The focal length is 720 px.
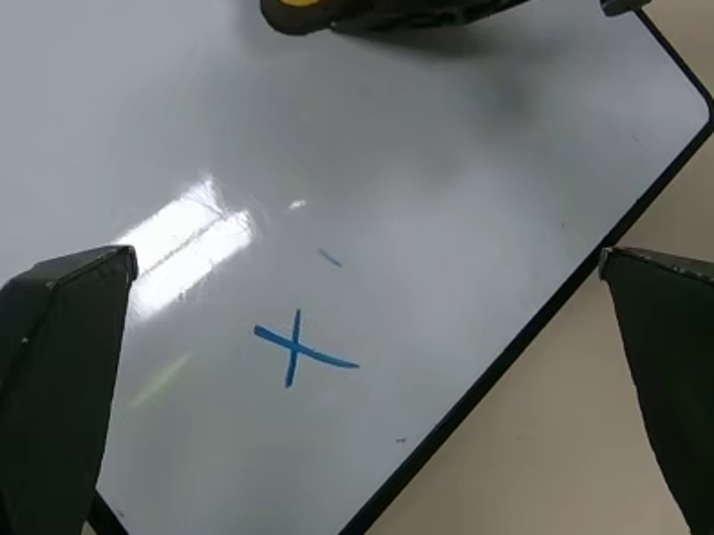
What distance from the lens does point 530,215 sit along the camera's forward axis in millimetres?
235

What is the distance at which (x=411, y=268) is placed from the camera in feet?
0.68

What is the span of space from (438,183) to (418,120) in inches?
0.86

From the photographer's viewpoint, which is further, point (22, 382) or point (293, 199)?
point (293, 199)

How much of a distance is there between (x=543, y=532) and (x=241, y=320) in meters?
0.10

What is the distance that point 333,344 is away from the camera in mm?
191

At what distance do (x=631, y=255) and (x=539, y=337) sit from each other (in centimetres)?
12.7

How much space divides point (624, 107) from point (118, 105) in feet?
0.62

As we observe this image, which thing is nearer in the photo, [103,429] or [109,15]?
[103,429]

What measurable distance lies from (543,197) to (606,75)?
0.07 metres

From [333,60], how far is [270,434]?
11.4 centimetres

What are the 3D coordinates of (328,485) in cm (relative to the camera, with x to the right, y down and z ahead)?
(-0.7, 5.3, 18.0)

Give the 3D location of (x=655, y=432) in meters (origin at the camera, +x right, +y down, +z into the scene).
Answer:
(0.038, 0.021, 0.094)

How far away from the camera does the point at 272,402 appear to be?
17.9 centimetres

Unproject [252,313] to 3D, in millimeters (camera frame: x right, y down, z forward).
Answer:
(-27, 12, 183)

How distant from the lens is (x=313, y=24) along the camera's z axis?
0.21m

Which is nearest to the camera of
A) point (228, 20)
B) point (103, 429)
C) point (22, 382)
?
point (22, 382)

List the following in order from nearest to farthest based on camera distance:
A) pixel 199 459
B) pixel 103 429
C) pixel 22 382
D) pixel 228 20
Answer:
pixel 22 382 < pixel 103 429 < pixel 199 459 < pixel 228 20

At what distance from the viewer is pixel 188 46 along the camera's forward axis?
0.20m

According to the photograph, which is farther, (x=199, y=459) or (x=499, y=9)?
(x=499, y=9)

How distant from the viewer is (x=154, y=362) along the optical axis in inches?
6.65

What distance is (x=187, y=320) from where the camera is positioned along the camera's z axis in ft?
0.57

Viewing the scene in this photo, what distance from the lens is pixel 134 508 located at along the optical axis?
158 mm
